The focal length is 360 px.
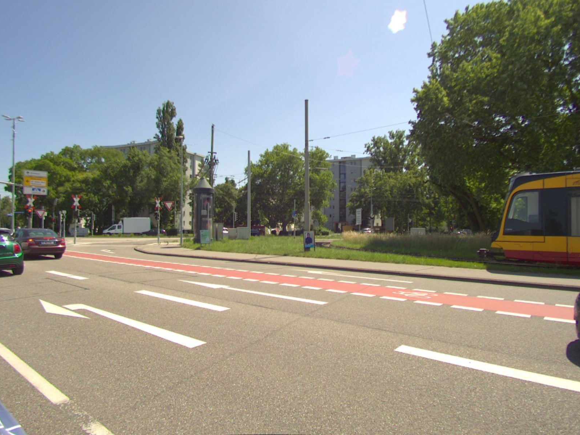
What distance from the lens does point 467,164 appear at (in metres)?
27.0

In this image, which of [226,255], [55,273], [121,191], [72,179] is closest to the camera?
[55,273]

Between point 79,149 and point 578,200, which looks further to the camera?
point 79,149

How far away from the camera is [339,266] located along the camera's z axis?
14.3 meters

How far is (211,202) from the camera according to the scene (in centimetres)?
2835

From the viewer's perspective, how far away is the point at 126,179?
6411 centimetres

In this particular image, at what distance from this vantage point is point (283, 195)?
7864 centimetres

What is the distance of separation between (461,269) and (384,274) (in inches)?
106

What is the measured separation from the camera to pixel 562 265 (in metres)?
12.3

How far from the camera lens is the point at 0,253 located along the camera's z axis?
10333 millimetres

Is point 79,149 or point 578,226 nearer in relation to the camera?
point 578,226

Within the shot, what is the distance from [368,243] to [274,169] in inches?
2043

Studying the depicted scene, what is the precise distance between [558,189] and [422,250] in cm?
840

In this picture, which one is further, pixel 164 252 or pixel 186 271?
pixel 164 252

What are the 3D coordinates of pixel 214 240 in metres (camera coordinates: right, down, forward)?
(-6.01, 1.77, 28.42)

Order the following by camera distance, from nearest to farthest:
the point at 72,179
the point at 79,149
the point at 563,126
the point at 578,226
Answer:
the point at 578,226 → the point at 563,126 → the point at 72,179 → the point at 79,149

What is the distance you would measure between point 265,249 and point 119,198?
55131 millimetres

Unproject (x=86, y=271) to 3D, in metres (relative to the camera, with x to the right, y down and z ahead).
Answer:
(-6.94, 1.79, 11.99)

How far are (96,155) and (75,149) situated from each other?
21.1 feet

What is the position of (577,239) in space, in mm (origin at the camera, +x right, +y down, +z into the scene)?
(9289, 692, 12234)

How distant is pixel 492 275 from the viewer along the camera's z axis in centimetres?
1146

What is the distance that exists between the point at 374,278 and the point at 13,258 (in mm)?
10996

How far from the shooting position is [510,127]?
26746 mm
